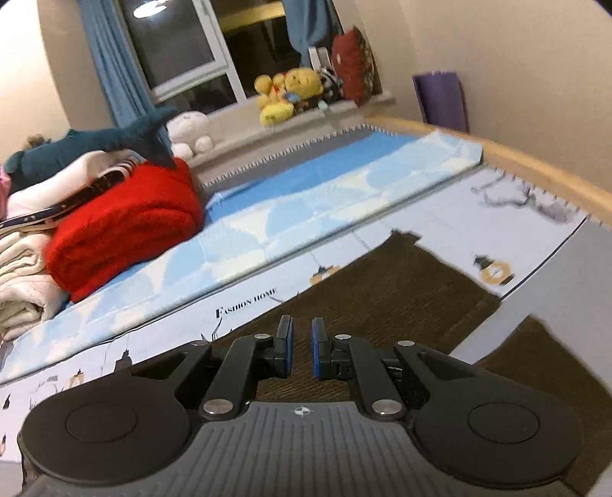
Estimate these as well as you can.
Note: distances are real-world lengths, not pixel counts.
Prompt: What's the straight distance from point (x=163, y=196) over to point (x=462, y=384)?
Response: 83.7 centimetres

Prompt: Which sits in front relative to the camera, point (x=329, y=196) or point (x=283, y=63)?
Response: point (x=329, y=196)

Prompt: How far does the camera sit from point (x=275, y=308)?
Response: 47.2 centimetres

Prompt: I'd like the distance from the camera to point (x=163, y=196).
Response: 74.2 centimetres

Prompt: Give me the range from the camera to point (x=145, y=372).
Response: 6.9 centimetres

